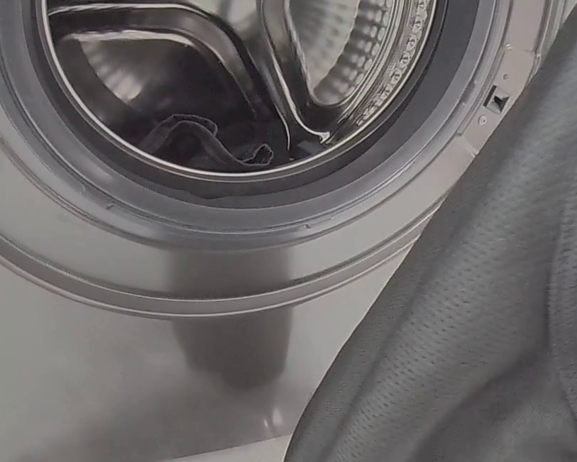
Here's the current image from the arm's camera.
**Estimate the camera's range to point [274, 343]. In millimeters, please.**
About 345 mm from the camera.

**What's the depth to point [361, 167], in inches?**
It's 11.9 in away.

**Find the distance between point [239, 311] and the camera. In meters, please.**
Around 0.312 m.

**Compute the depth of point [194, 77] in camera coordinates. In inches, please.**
The depth is 19.2 in.

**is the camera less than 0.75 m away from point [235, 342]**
yes

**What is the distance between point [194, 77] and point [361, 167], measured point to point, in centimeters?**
Estimated: 29.7 cm.

